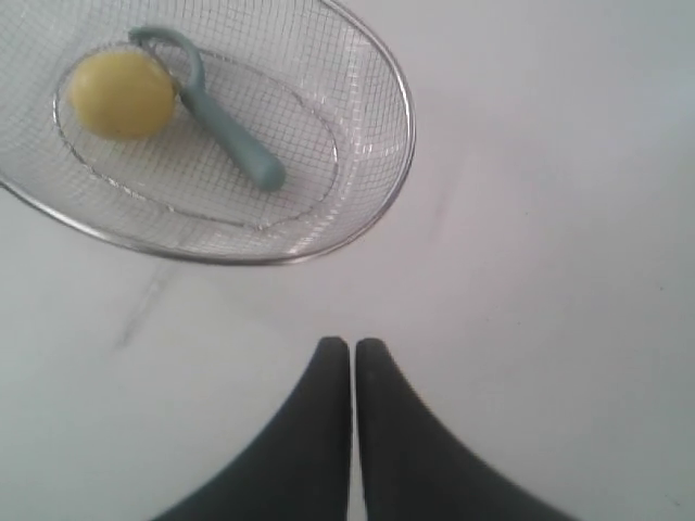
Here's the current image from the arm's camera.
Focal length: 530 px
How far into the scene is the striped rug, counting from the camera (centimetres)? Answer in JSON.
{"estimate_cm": null}

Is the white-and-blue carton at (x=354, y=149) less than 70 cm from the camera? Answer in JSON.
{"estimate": null}

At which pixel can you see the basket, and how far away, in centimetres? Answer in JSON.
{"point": [401, 92], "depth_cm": 34.7}

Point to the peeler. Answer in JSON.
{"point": [229, 134]}

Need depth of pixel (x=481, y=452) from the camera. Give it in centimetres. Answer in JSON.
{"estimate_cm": 35.5}

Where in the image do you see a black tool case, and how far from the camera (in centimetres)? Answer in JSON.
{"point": null, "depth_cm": null}

